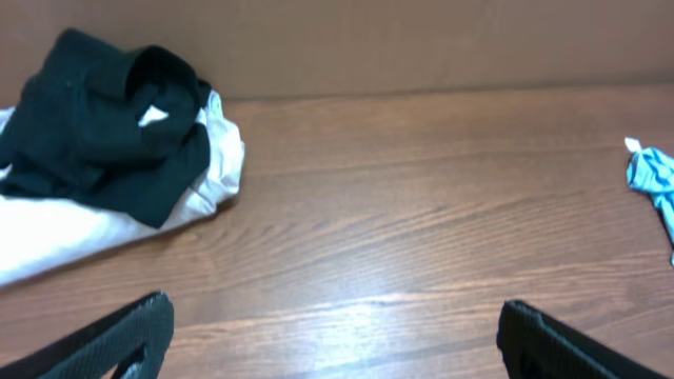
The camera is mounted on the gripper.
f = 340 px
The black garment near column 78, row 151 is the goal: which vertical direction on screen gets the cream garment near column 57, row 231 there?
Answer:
Up.
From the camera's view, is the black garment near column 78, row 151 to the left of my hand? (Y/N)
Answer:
Y.
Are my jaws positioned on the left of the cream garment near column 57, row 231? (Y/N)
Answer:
N.
